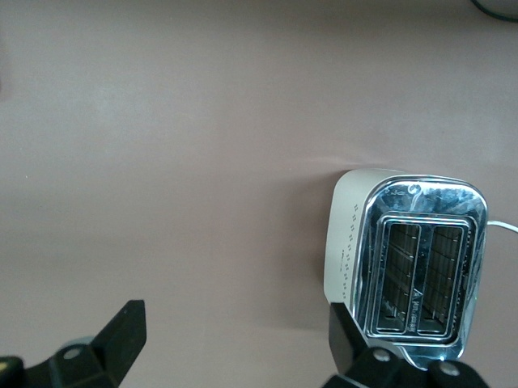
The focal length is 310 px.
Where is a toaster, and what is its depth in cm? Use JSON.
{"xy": [405, 242], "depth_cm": 38.4}
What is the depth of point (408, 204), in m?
0.363
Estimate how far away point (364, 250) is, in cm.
37.3
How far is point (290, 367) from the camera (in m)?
0.586
